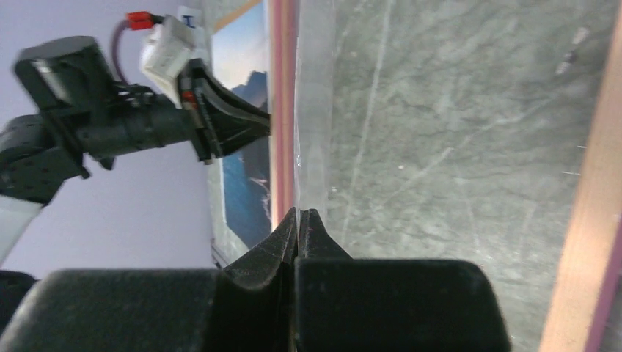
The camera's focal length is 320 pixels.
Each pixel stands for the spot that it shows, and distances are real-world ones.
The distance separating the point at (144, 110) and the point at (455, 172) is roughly 0.30 m.
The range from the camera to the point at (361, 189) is 0.29 m.
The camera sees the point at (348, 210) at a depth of 0.31 m.
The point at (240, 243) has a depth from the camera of 0.66 m.
